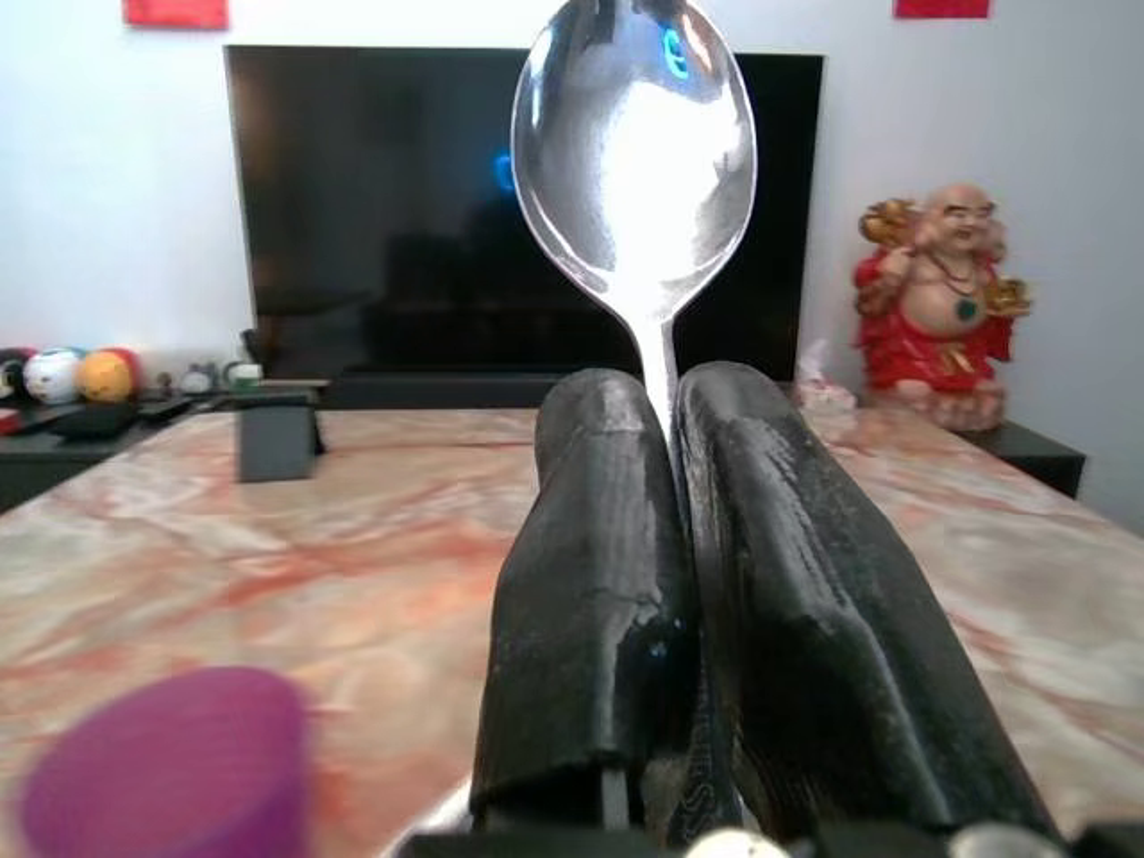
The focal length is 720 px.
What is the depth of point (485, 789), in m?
0.062
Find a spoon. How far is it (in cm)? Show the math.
Position in the image: (635, 145)
Edges: (528, 222), (748, 222)
Size in the image = 748 - 528 = 220 px
Physical size ~ 3.6 cm
Depth = focal length * physical size / size in the image = 720 * 3.6 / 220 = 11.8 cm
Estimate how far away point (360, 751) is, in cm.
32.1
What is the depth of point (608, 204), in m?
0.115
